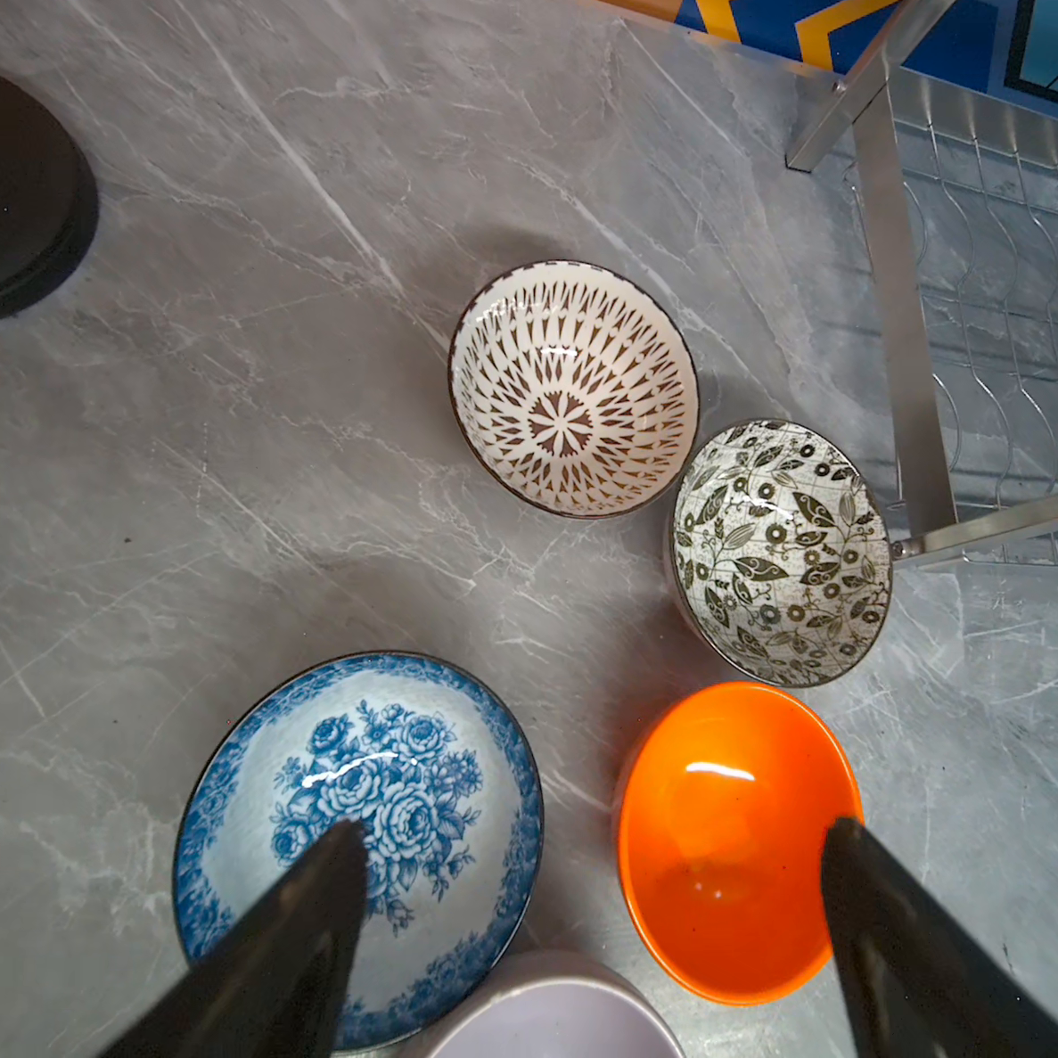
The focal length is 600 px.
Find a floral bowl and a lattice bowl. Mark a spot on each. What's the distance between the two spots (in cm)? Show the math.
Floral bowl: at (382, 740), depth ≈ 25.1 cm
Lattice bowl: at (573, 369), depth ≈ 30.7 cm
Difference across the image ≈ 17.5 cm
Depth difference = 30.7 - 25.1 = 5.6 cm
Distance = sqrt(difference across the image^2 + depth difference^2) = sqrt(17.5^2 + 5.6^2) = 18.4 cm
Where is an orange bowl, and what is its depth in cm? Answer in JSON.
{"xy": [739, 781], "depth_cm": 27.9}
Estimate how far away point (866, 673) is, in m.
0.340
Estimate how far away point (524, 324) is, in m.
0.287
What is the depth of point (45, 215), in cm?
25.3
